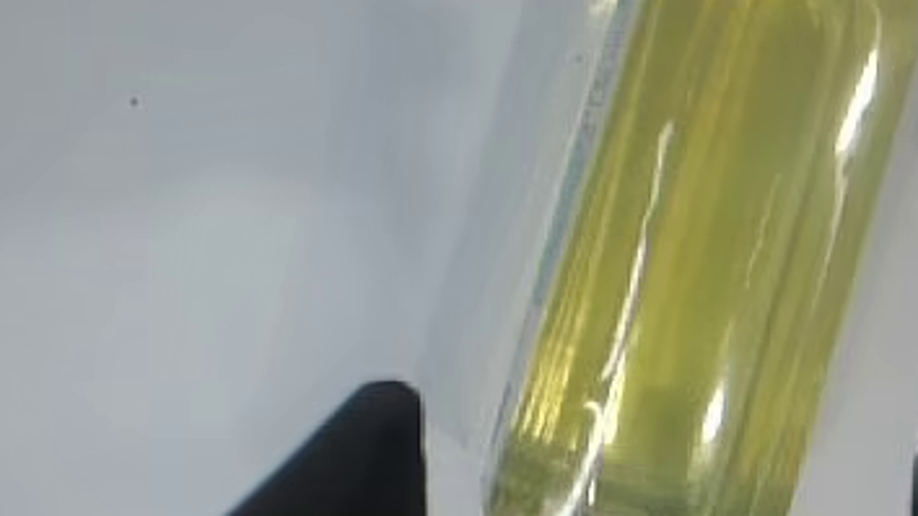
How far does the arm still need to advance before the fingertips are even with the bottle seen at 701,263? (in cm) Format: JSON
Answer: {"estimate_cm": 11.8}
